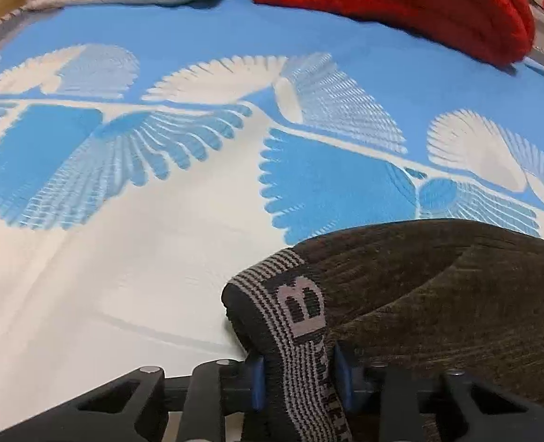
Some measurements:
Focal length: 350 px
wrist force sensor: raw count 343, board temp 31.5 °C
(1) Which sits closer to the camera, point [107, 344] or point [377, 6], in this frame?
Solution: It looks like point [107, 344] is nearer.
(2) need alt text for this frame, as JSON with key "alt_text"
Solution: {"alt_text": "Wrist camera view of black gripper fingers at a dark knit item on a blue and white patterned cloth"}
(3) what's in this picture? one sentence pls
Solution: A black two-fingered gripper is at a dark knitted item lying on a blue and white patterned cloth, with some red fabric at the top right.
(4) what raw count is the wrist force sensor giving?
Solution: The wrist force sensor's raw count is 343.
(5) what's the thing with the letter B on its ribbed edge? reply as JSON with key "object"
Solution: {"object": "dark brown knitted fabric item"}
